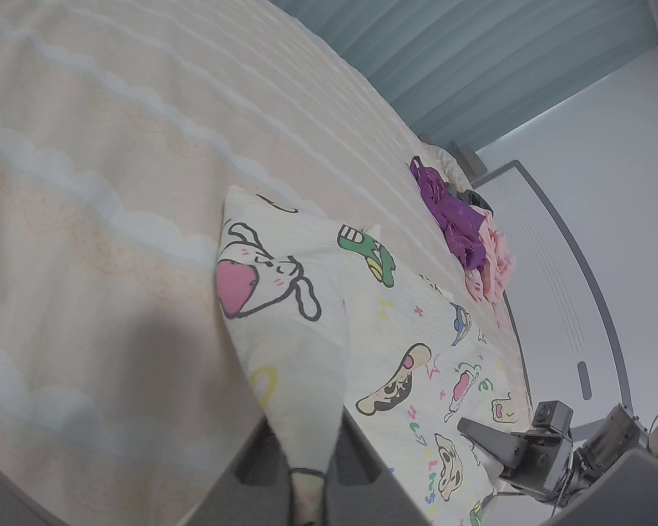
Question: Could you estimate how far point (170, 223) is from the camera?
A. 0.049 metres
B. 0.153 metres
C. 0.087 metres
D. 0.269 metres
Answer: C.

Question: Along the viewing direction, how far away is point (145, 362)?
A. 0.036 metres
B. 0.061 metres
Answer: B.

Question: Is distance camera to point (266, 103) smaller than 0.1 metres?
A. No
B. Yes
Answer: A.

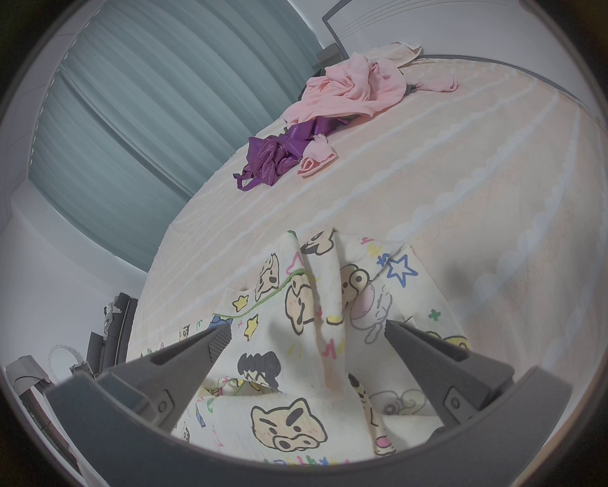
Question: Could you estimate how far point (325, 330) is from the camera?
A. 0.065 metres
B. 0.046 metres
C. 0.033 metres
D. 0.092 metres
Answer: D.

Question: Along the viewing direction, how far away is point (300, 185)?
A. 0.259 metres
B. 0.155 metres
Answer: A.

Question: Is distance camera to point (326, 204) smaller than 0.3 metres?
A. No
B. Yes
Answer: B.

